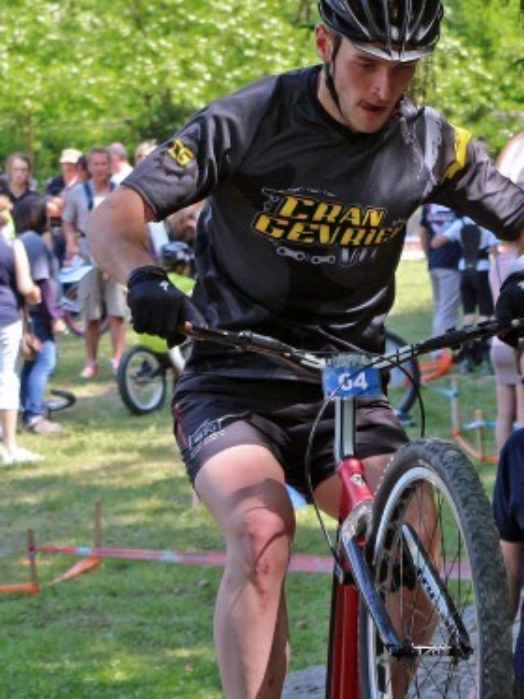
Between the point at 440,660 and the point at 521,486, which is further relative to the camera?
the point at 521,486

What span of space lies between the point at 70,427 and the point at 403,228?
12.5m

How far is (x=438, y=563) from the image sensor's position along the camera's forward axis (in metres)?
4.10

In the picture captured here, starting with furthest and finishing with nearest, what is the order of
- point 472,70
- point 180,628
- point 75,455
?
1. point 472,70
2. point 75,455
3. point 180,628

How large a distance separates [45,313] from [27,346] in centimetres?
31

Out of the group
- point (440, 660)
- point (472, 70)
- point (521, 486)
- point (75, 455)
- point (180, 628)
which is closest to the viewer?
point (440, 660)

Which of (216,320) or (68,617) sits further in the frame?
(68,617)

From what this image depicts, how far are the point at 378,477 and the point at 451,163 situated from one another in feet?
2.52

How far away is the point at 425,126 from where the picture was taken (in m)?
4.64

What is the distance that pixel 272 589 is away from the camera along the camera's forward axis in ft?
14.2

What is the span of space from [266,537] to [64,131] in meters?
41.0

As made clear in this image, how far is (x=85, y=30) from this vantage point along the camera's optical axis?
41.5m

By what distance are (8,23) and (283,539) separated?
38.9 m

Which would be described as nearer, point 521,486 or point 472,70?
point 521,486

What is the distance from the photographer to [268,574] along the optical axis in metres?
4.30

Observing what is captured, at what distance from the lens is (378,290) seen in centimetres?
467

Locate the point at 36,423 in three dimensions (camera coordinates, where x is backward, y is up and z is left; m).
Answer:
(-16.75, -0.61, 1.87)

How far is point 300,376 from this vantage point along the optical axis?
15.0 feet

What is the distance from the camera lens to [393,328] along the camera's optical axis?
75.1ft

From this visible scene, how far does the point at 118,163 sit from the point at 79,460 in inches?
211

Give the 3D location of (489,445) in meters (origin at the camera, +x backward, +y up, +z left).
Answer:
(-14.34, -0.69, -1.63)

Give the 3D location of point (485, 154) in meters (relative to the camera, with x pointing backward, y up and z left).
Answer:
(-4.90, 0.48, -0.54)

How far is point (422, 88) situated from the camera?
1044 cm
